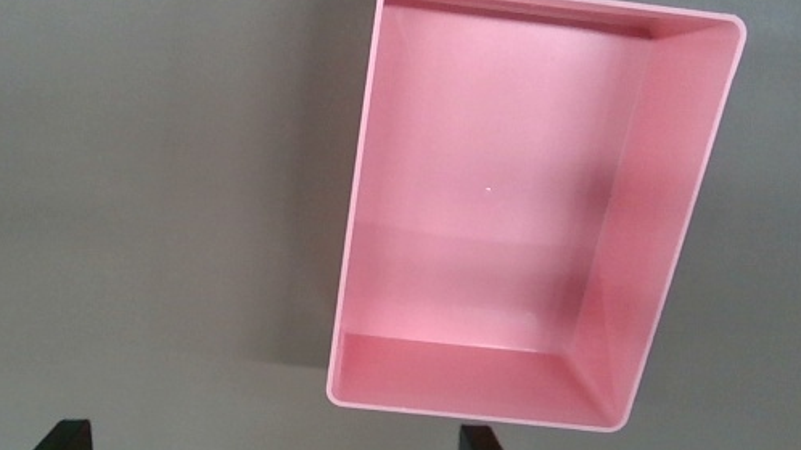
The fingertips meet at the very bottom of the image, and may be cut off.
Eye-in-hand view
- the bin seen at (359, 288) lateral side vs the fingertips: Right
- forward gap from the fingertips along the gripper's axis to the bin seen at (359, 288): 39 cm
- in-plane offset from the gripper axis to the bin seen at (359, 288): Right 5 cm, then down 6 cm
